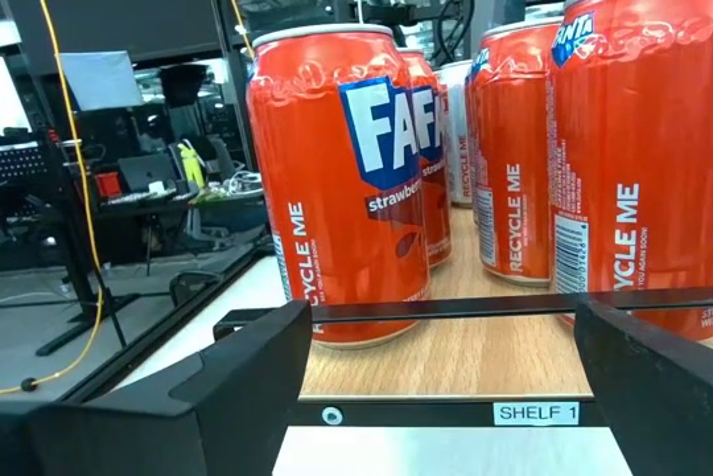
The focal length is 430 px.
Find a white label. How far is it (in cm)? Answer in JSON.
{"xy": [536, 413], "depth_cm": 11.9}
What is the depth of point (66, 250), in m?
2.610
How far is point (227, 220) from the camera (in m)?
3.366
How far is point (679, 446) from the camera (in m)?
0.070
